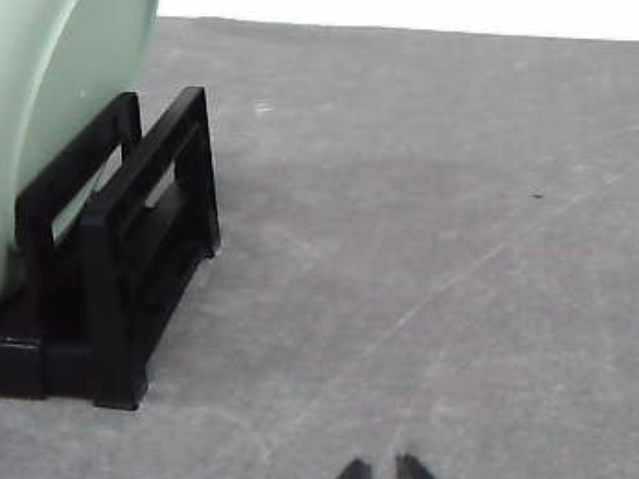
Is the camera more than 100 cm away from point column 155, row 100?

no

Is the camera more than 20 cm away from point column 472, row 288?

yes

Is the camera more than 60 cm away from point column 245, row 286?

no

